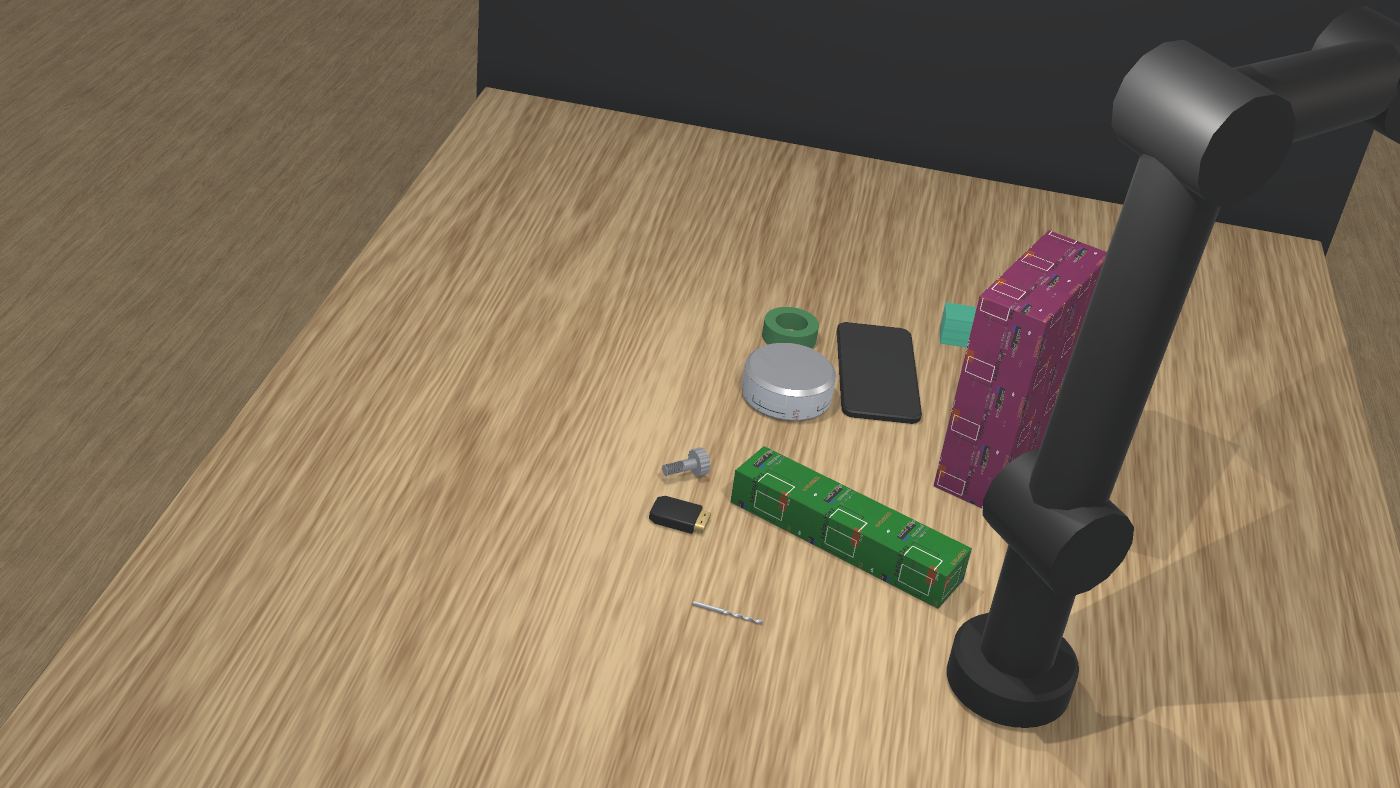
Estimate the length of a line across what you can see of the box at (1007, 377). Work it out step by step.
Physical size: about 24.4 cm
Edges: (965, 500), (1057, 233)
Apparent size = sqrt((1057 - 965)^2 + (500 - 233)^2) = 282 px
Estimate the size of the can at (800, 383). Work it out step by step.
Physical size: about 8.3 cm
Edges: (744, 373), (833, 390)
Apparent size = sqrt((833 - 744)^2 + (390 - 373)^2) = 91 px
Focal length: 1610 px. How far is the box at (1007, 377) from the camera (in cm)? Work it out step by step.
Depth = focal length * physical size / apparent size = 1610 * 24.4 / 282 = 139.3 cm
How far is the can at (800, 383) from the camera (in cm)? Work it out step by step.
Depth = focal length * physical size / apparent size = 1610 * 8.3 / 91 = 146.8 cm
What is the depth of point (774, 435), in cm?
145.8
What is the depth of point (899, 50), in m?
1.854
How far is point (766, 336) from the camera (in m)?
1.578
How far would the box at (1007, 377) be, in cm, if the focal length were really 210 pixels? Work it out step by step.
Depth = focal length * physical size / apparent size = 210 * 24.4 / 282 = 18.2 cm
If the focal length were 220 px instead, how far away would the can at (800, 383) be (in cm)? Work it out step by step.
Depth = focal length * physical size / apparent size = 220 * 8.3 / 91 = 20.1 cm
